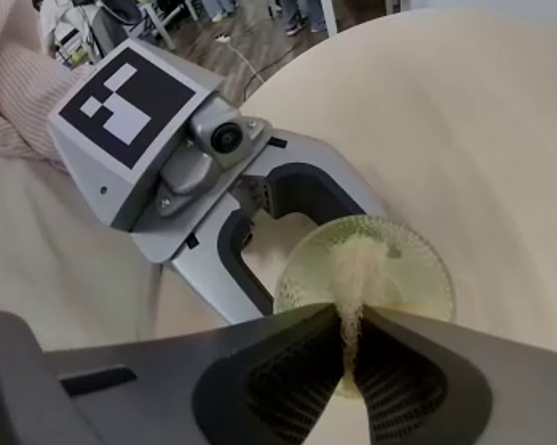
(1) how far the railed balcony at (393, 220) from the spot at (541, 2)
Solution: There isn't a railed balcony in this view.
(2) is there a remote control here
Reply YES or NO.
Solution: NO.
